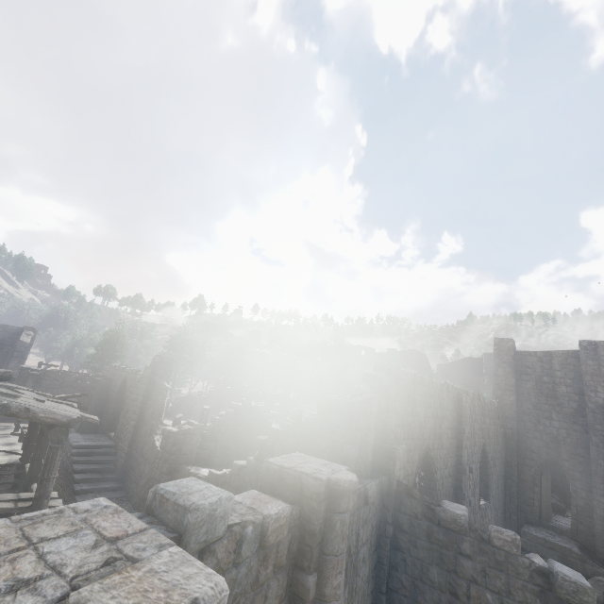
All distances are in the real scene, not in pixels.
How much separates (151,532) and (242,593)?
196 cm

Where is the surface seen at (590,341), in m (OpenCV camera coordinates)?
(19.21, 2.61, 20.12)

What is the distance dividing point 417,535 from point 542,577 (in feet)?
9.07

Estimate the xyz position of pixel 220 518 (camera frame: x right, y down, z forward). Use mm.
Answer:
(-925, 2454, 3422)

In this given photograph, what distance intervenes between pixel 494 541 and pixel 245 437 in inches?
511

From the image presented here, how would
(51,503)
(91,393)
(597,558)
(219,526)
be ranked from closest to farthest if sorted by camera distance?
(219,526)
(51,503)
(597,558)
(91,393)

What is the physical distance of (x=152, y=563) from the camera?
2.21 m

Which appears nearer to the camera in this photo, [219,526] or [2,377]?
[219,526]

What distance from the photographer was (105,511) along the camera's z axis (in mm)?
3084

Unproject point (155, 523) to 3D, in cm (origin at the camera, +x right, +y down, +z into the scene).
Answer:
(-155, 234, 319)

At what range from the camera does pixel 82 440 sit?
64.8 feet

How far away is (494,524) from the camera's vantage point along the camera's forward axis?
18.3 m

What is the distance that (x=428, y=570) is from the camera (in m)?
8.10

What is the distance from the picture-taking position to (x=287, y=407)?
55.7 meters

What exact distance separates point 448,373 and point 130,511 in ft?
174

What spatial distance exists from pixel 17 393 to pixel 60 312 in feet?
232

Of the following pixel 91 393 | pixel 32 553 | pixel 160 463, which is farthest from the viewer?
pixel 91 393

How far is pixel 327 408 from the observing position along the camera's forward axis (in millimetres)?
8828

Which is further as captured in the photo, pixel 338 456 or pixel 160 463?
pixel 160 463

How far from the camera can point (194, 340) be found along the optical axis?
44594mm

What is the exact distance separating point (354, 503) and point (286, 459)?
2404 millimetres

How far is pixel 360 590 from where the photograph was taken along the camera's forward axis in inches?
292

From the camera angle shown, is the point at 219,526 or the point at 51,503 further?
the point at 51,503
